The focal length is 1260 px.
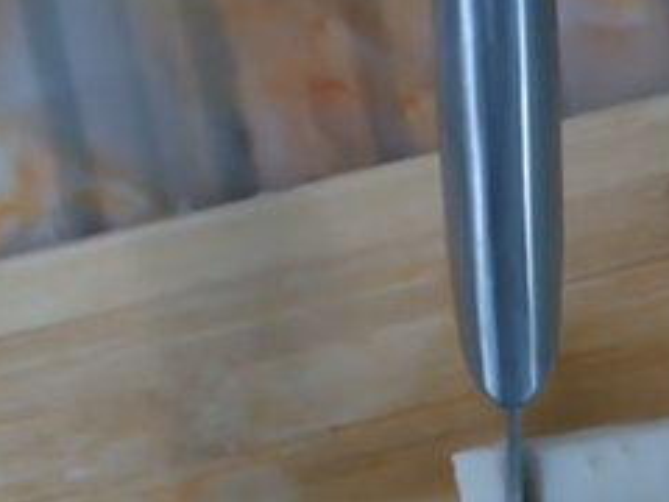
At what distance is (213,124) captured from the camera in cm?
33.1

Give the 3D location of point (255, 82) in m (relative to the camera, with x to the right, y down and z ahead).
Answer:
(-0.020, -0.043, 0.330)

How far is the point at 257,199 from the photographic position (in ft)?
1.027

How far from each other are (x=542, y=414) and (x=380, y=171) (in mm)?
70

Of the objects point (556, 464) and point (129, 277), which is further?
point (129, 277)

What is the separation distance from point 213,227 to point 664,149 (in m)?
0.111

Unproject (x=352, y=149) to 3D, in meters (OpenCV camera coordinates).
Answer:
(0.005, -0.026, 0.324)

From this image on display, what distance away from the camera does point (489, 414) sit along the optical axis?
298 mm

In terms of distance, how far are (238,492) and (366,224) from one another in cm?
7.1

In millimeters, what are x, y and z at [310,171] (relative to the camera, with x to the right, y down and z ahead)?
(-6, -20, 326)

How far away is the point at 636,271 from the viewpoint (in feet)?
0.959

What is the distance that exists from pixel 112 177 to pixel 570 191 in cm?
11.9

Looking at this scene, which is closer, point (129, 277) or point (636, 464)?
point (636, 464)

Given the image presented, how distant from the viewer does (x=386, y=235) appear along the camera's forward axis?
1.001ft

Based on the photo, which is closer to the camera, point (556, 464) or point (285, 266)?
point (556, 464)

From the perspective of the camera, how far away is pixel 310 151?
1.070 feet

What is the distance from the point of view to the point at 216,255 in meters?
0.314

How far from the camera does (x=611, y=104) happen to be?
311 mm

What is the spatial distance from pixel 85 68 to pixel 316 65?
60 mm

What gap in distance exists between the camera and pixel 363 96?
1.062 ft

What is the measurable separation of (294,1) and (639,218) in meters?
0.106
